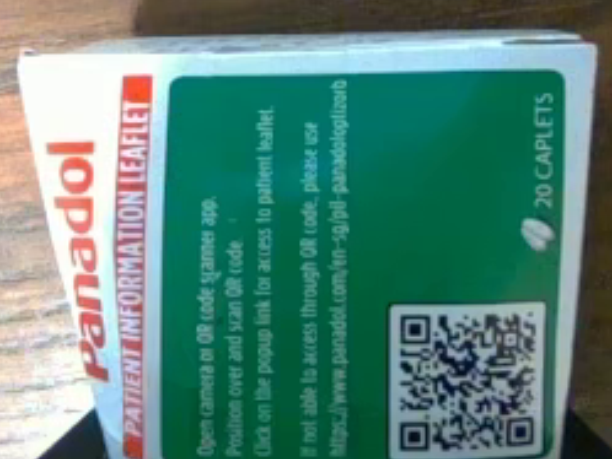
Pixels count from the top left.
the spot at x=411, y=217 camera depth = 69 mm
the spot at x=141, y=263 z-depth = 71 mm
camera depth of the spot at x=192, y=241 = 70 mm
